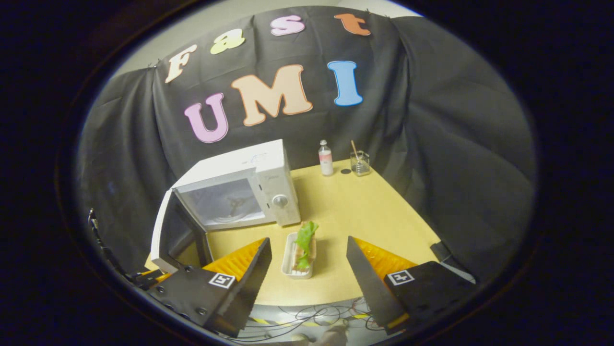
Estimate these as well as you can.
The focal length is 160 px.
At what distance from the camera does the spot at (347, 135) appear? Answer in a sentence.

Relative to the camera, the spot at (347, 135) sits at a depth of 82.5 cm.

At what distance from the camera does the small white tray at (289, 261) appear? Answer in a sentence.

Relative to the camera, the small white tray at (289, 261) sits at a depth of 36.6 cm.

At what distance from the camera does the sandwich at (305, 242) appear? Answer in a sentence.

Relative to the camera, the sandwich at (305, 242) sits at a depth of 34.0 cm.

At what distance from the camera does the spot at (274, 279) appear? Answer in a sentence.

Relative to the camera, the spot at (274, 279) sits at a depth of 31.9 cm.

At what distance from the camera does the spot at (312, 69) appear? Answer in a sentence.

Relative to the camera, the spot at (312, 69) sits at a depth of 59.8 cm.

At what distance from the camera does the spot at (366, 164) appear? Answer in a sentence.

Relative to the camera, the spot at (366, 164) sits at a depth of 71.0 cm.

